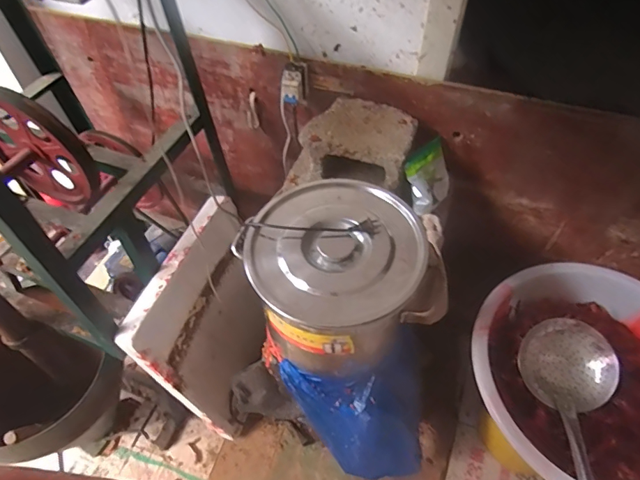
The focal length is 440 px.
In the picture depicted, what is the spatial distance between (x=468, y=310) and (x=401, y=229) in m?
0.599

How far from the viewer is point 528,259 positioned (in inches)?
45.79

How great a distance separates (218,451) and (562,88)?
58.51 inches

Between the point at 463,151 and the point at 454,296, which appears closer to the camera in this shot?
the point at 463,151

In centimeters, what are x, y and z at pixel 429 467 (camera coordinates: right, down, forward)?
(31.3, 65.1, 125.6)

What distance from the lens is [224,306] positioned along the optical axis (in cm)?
126.1

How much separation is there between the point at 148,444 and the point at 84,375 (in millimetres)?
306

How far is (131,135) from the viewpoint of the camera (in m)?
1.411

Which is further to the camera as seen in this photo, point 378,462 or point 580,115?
point 378,462

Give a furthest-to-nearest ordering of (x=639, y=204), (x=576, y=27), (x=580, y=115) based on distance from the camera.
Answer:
(x=576, y=27), (x=639, y=204), (x=580, y=115)

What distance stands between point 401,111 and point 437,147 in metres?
0.123

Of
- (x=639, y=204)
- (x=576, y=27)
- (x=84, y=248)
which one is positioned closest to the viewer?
(x=84, y=248)

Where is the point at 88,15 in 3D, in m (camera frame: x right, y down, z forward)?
(-0.577, -0.560, 1.090)

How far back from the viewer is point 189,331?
1133 mm

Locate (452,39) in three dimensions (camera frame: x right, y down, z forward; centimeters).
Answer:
(26.4, -40.1, 87.6)

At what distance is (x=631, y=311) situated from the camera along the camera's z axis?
1.053 metres

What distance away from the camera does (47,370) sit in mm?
1143

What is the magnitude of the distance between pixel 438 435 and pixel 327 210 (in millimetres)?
846

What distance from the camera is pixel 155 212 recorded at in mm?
1525

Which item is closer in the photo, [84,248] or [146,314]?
[84,248]

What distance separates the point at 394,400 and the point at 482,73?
958mm

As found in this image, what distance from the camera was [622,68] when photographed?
1235 mm

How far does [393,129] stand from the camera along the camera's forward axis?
92.8 centimetres
